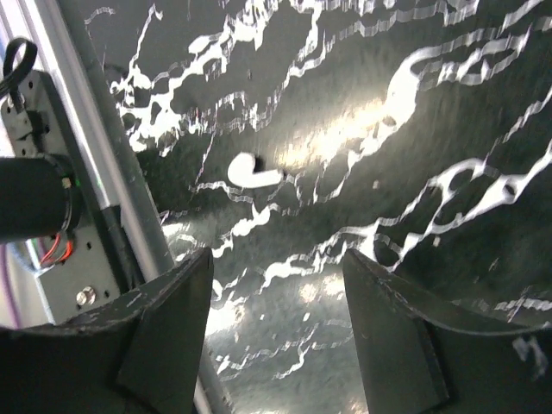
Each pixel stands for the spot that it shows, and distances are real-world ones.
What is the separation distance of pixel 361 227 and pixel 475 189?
0.055 meters

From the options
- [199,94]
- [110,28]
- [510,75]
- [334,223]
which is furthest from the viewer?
[110,28]

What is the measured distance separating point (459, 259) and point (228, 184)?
0.133 metres

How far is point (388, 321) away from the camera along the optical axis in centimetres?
8.6

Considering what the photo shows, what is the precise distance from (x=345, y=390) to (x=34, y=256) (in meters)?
0.298

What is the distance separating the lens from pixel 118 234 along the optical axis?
26.0 centimetres

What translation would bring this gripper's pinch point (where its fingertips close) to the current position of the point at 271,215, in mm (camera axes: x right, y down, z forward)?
(-3, -17, 50)

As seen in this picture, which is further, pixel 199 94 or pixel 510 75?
pixel 199 94

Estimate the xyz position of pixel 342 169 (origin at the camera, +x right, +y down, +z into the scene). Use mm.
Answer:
(33, -22, 177)

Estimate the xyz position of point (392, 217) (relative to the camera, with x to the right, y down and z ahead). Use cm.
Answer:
(5.7, 0.4, 16.9)

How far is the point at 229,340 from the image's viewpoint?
22.3 centimetres

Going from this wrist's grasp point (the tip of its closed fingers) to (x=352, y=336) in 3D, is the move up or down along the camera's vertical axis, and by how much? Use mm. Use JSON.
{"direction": "down", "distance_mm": 50}

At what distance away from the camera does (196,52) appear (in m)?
0.209

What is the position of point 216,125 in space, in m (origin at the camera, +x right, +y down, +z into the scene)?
(-0.039, -0.053, 0.208)

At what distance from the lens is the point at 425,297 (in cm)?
8.9

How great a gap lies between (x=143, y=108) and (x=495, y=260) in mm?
229

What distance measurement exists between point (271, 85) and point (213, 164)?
0.060m

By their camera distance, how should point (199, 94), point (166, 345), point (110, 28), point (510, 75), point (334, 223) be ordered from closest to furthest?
point (166, 345) → point (510, 75) → point (334, 223) → point (199, 94) → point (110, 28)

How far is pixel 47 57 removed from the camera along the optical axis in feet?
0.885

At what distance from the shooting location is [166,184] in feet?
0.763

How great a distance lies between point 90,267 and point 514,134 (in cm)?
28.7

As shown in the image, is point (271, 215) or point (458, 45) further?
point (271, 215)

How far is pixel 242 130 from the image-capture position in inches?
7.91

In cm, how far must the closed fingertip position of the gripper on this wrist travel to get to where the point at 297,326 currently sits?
7.1

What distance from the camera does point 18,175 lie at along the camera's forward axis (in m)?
0.225

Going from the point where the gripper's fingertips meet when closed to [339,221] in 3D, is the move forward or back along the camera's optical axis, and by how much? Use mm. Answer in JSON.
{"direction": "forward", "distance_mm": 32}

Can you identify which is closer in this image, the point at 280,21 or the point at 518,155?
the point at 518,155
